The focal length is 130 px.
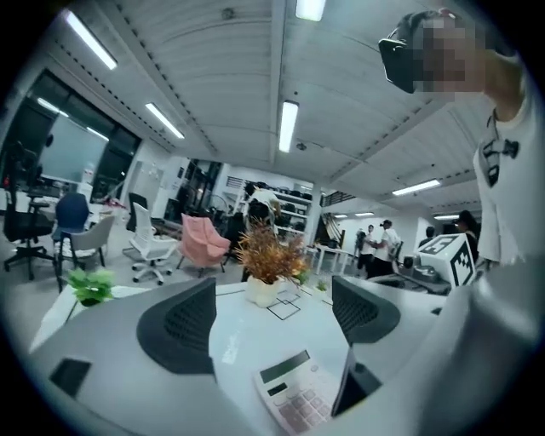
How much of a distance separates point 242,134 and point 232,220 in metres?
1.942

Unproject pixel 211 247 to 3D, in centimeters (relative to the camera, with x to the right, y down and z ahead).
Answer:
(-97.7, 46.8, 183.0)

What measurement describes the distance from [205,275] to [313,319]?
1974 mm

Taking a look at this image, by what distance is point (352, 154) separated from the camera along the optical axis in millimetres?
2384

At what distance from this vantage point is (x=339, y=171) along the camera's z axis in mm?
3236

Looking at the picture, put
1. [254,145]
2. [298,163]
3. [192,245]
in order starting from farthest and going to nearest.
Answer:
[298,163] → [254,145] → [192,245]

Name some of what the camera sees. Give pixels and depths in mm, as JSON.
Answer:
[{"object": "potted plant", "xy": [268, 264], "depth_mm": 336}]

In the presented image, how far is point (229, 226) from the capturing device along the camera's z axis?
2840mm

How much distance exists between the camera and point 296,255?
35.7cm

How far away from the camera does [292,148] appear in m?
2.743

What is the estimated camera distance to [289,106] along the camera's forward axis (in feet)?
4.245

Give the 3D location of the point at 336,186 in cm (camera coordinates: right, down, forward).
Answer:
(189.4, -95.6, 371.0)

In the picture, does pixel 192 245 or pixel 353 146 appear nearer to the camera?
pixel 192 245

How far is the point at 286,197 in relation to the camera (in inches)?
130.01

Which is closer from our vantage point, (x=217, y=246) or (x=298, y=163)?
(x=217, y=246)

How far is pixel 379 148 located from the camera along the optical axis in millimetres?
1791

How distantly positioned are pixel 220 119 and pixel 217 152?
4.932 ft

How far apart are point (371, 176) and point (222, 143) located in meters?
4.005
